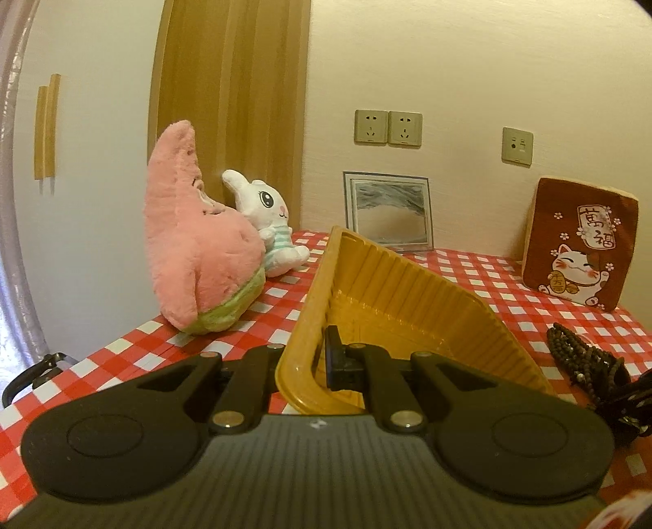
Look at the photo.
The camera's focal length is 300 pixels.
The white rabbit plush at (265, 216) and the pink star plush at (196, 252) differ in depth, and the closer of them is the pink star plush.
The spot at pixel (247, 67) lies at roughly 45 cm from the camera.
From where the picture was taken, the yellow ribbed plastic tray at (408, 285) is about 33 cm away.
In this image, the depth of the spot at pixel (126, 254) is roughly 39 cm.
